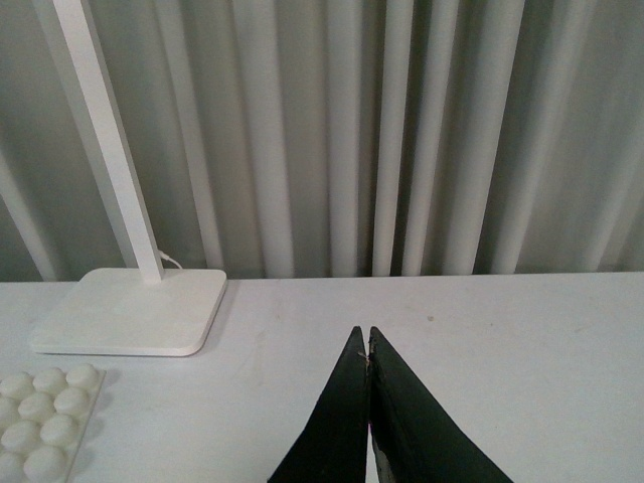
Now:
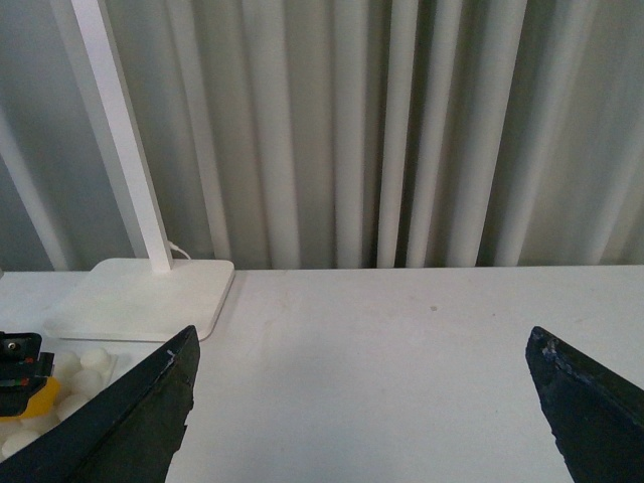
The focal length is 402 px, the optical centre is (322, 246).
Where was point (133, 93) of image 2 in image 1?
[121, 98]
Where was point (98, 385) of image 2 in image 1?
[84, 404]
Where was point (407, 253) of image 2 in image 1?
[403, 259]
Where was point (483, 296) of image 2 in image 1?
[481, 305]
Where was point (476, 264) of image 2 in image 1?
[473, 271]
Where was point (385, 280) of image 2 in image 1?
[381, 289]
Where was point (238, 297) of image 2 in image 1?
[231, 307]
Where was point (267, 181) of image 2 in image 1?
[259, 188]
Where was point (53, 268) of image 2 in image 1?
[41, 278]
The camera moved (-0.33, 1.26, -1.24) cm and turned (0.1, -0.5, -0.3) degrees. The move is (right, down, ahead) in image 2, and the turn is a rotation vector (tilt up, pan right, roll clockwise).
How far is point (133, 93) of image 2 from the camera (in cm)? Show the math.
Same point in image 1: (121, 98)
Lens distortion: small
Without the rotation = (121, 98) rotated by (-0.1, 0.5, 0.3) degrees = (126, 98)
Shift in x = 126 - 133 = -7 px, too small to triangulate
Depth ~ 54.3 cm
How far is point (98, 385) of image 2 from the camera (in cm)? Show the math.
Same point in image 1: (84, 404)
Lens distortion: small
Without the rotation = (84, 404) rotated by (-0.1, 0.5, 0.3) degrees = (88, 403)
Shift in y = 403 - 385 = 18 px
Pixels from centre = 403 - 246 = 157 px
Depth = (focal length * move down - pixels from centre * move ahead) / shift = (402 * 1.26 - 157 * (-1.24)) / 18 = (506.52 - (-194.68)) / 18 = 701.2 / 18 = 39.0 cm
